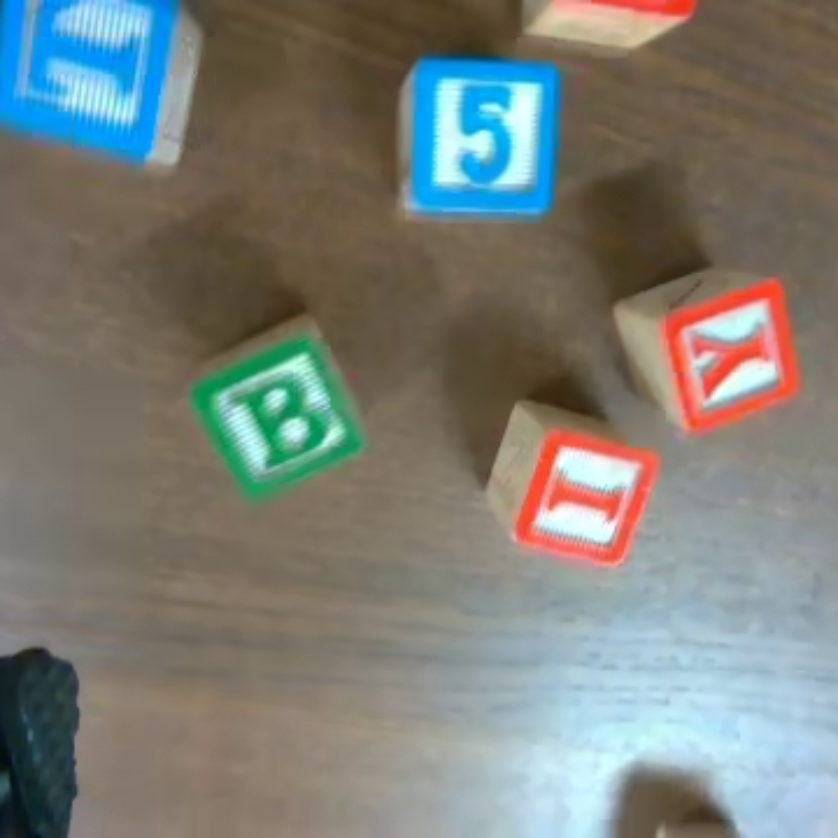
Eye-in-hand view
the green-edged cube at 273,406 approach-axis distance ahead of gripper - 8.0 centimeters
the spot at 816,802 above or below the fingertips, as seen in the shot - Below
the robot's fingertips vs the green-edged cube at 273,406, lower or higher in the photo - Lower
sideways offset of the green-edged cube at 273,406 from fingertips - Left by 3.6 centimeters
